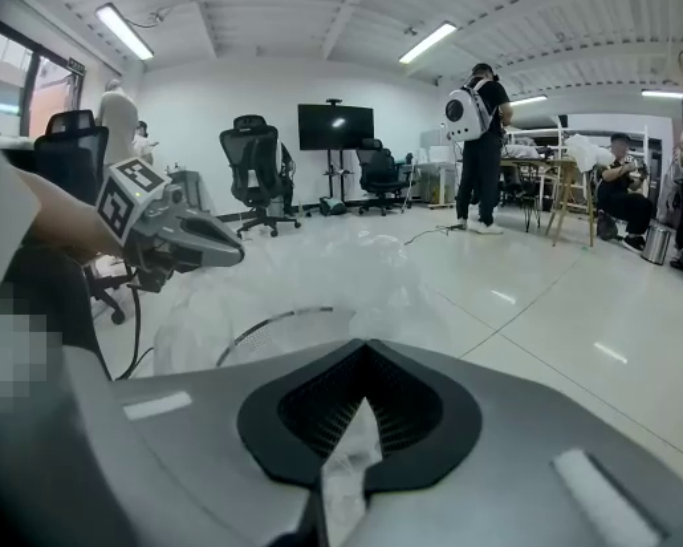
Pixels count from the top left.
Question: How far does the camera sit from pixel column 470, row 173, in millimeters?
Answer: ~1403 mm

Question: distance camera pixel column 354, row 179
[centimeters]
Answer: ~322.9 cm

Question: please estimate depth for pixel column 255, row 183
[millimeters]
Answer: ~1845 mm

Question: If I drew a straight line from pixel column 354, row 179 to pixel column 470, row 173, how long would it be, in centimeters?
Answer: ~218.0 cm

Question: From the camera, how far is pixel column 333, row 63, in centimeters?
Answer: ~232.5 cm

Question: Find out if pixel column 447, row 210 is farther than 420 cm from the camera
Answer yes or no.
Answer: no

